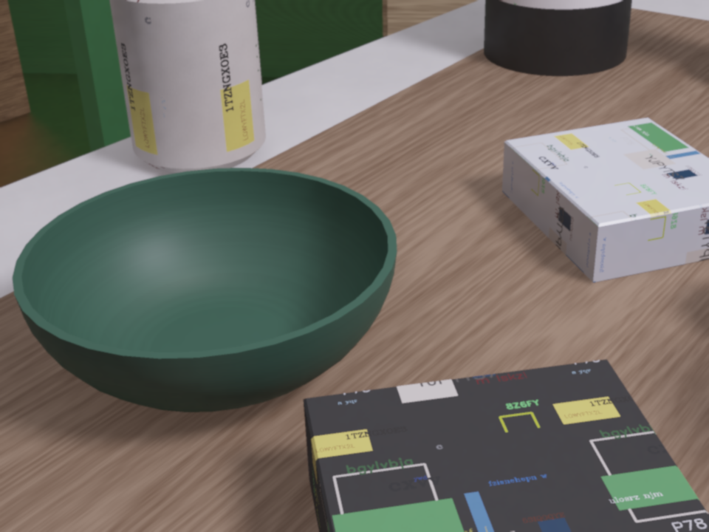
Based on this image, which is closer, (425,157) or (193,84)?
(193,84)

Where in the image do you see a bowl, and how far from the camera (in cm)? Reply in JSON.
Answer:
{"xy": [207, 285], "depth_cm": 39.9}

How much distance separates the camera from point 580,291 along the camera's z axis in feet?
1.31

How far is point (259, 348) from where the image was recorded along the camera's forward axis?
29.6 cm

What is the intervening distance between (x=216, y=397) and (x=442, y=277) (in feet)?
0.44

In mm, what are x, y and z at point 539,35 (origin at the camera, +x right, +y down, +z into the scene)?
(107, -134, 594)

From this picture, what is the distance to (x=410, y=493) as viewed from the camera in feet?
0.85

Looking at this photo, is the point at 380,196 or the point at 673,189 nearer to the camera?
the point at 673,189

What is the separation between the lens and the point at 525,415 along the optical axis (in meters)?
0.28

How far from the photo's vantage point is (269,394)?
0.32 metres

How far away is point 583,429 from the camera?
0.28 m

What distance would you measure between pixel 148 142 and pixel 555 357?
23.6cm

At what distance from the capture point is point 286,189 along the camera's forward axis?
399 mm

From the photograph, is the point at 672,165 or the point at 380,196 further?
the point at 380,196

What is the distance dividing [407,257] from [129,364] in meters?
0.16

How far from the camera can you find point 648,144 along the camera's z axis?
45.1cm

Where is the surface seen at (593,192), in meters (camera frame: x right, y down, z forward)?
(0.096, -0.030, 0.413)

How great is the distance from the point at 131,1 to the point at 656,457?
0.31 meters
